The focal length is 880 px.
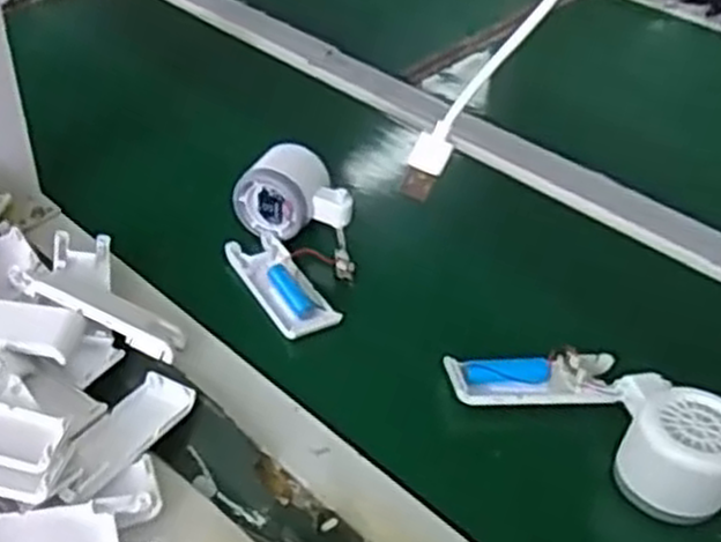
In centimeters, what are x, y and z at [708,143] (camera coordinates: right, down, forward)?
(29.1, -10.6, 83.0)

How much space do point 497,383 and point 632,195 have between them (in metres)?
0.229

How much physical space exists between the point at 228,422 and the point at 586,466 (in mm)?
216

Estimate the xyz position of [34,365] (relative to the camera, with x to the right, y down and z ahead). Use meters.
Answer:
(-0.205, 0.059, 0.529)

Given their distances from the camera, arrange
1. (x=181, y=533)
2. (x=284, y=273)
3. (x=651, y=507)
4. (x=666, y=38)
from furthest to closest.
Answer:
(x=666, y=38) > (x=284, y=273) > (x=651, y=507) > (x=181, y=533)

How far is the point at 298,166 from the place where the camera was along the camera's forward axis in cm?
65.6

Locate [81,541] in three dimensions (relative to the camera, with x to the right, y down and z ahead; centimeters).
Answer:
(-14.4, 14.0, 43.3)

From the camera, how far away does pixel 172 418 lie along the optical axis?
507 millimetres

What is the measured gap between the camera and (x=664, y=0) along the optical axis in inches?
39.17

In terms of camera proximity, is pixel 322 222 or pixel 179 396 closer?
pixel 179 396

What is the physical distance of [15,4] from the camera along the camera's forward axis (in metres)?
0.925

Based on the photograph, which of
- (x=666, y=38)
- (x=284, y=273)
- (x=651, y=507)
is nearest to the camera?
(x=651, y=507)

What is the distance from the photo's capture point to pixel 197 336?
577mm

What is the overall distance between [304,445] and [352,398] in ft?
0.272

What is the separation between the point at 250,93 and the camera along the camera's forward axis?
806 mm

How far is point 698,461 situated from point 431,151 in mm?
250

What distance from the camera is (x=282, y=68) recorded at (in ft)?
2.667

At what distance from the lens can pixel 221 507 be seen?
1.578ft

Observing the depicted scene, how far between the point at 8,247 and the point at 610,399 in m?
0.408

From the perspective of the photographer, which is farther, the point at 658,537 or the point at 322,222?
the point at 322,222

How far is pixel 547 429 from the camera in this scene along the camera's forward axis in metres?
0.560

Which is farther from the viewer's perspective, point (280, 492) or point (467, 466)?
point (467, 466)

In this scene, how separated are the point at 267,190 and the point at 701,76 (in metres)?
0.466
